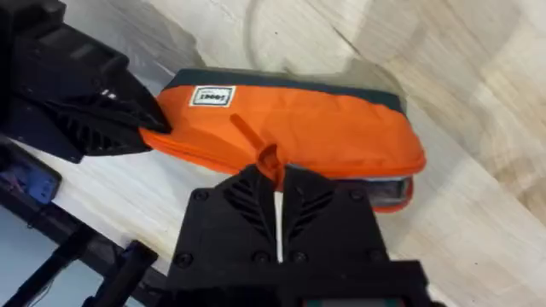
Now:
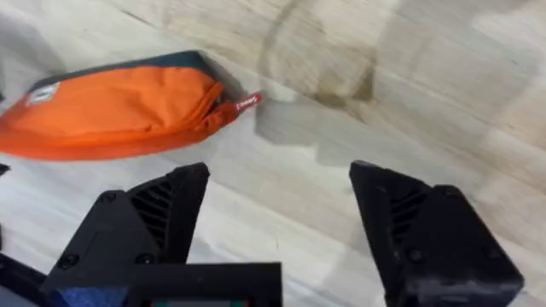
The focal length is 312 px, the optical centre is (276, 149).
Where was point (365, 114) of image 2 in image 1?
[534, 203]
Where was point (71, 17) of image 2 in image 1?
[262, 12]
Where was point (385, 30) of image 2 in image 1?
out of view
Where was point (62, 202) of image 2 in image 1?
[150, 178]
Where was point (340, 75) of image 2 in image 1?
[535, 166]
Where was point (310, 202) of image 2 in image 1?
[427, 251]
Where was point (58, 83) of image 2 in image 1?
[233, 88]
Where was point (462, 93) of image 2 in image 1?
out of view
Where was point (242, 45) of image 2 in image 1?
[452, 108]
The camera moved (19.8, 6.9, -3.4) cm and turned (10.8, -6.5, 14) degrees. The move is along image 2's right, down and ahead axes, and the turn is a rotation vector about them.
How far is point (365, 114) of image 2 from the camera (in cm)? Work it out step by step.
Same point in image 1: (534, 203)
Lens distortion: small
Without the rotation = (534, 203) rotated by (-10.8, 6.5, -14) degrees = (625, 195)
Parallax in x = 625 - 365 = 260 px
Pixels from centre = 625 - 276 = 349 px
Depth = (focal length * move right - pixels from centre * move ahead) / parallax = (312 * 19.8 - 349 * (-3.4)) / 260 = (6177.6 - (-1186.6)) / 260 = 7364.2 / 260 = 28.3 cm
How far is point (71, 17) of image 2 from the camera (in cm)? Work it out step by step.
Same point in image 1: (262, 12)
Lens distortion: small
Without the rotation = (262, 12) rotated by (-10.8, 6.5, -14) degrees = (273, 80)
Parallax in x = 273 - 71 = 202 px
Pixels from centre = 273 - 276 = -3 px
Depth = (focal length * move right - pixels from centre * move ahead) / parallax = (312 * 19.8 - (-3) * (-3.4)) / 202 = (6177.6 - 10.2) / 202 = 6167.4 / 202 = 30.5 cm
